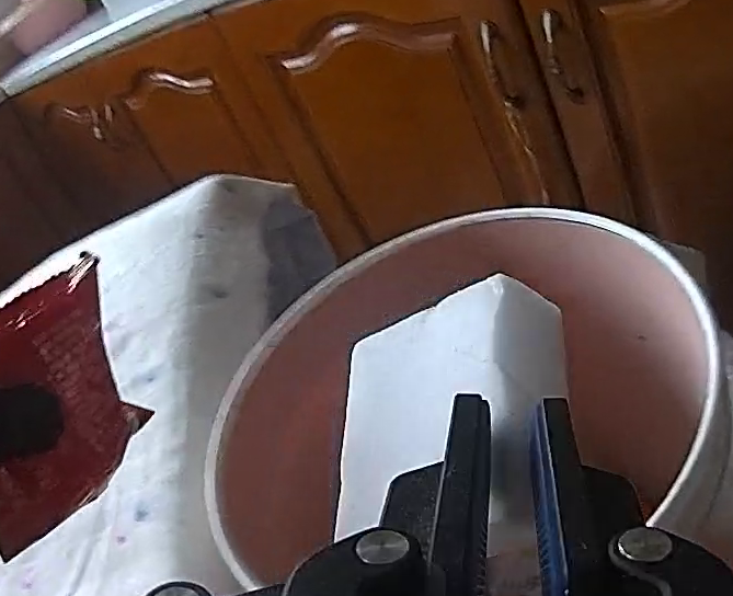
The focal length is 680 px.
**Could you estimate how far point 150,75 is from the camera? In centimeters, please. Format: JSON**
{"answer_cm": 104.4}

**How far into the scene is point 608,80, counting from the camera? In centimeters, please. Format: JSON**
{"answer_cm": 62.3}

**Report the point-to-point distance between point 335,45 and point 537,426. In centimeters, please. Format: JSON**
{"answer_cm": 75.1}

